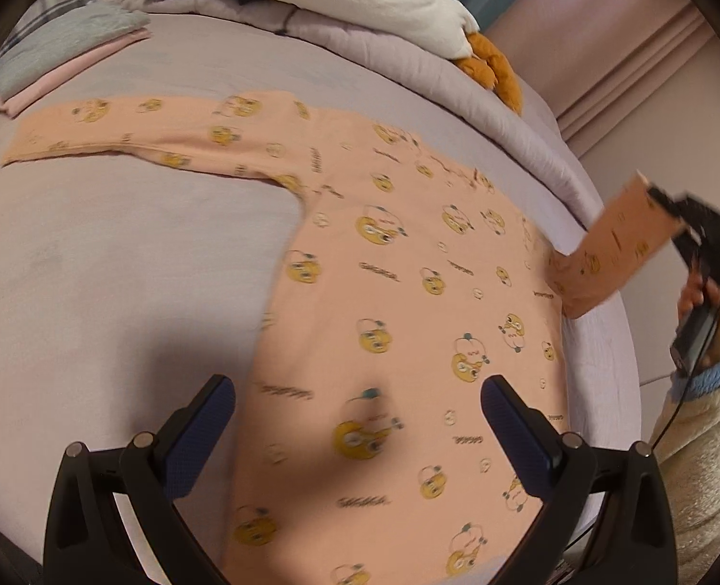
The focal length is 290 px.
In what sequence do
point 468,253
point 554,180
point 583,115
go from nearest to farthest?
point 468,253, point 554,180, point 583,115

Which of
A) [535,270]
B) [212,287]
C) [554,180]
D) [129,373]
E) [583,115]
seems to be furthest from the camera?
[583,115]

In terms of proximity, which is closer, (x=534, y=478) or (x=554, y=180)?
(x=534, y=478)

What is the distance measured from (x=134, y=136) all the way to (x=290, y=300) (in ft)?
0.65

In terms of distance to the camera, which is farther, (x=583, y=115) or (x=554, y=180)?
(x=583, y=115)

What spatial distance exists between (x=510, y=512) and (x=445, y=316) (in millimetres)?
206

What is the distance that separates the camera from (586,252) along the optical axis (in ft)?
1.05

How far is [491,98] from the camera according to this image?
47.8cm

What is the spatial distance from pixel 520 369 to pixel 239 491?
27.5 centimetres

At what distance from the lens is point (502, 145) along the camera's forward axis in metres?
0.52

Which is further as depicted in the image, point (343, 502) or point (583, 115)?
point (583, 115)

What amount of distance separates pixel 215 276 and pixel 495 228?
0.34 m

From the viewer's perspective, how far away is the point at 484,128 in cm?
49.6

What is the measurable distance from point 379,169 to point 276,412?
0.25m

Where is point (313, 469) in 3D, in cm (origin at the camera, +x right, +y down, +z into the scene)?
(-2.7, 10.3, 14.7)

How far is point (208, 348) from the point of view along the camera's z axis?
0.15 metres

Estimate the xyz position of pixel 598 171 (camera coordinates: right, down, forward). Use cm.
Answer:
(128.3, -65.5, 107.9)

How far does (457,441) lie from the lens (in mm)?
198

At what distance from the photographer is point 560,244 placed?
1.576 feet

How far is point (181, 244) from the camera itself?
0.555 feet

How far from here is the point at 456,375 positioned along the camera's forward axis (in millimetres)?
224

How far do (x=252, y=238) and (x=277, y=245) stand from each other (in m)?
0.02

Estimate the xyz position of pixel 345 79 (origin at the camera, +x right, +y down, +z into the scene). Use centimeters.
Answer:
(-2.3, -33.4, 36.9)
